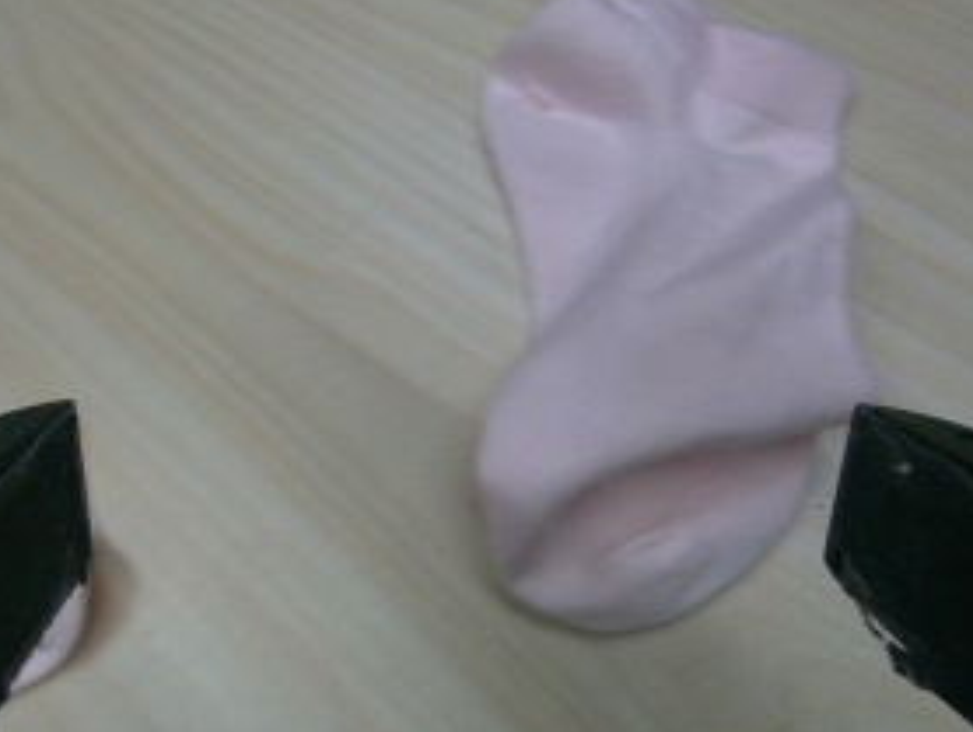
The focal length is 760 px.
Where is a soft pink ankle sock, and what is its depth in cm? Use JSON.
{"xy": [663, 113], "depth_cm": 20.5}
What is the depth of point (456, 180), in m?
0.213
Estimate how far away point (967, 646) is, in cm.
6.9
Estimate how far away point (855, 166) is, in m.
0.192
